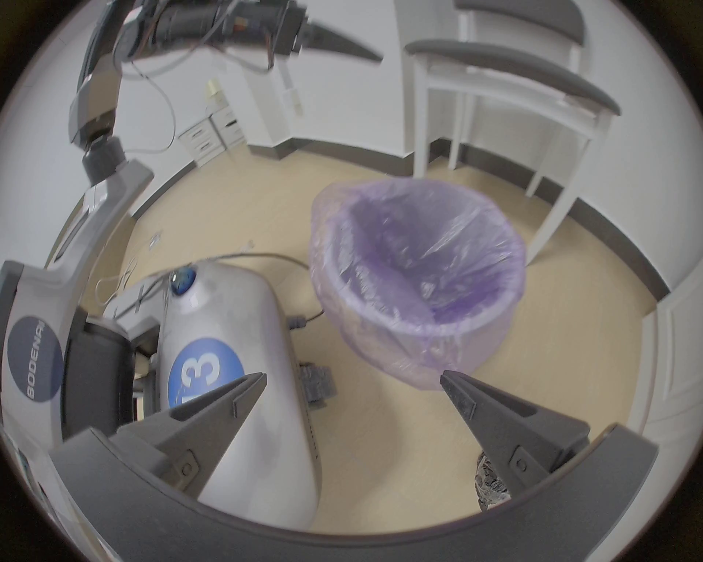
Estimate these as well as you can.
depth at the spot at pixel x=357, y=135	64.2 cm
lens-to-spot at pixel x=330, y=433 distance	29.9 cm
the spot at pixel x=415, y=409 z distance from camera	29.8 cm
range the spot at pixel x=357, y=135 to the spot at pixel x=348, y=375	82.2 cm
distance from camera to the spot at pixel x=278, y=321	20.1 cm
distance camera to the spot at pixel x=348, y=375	35.4 cm
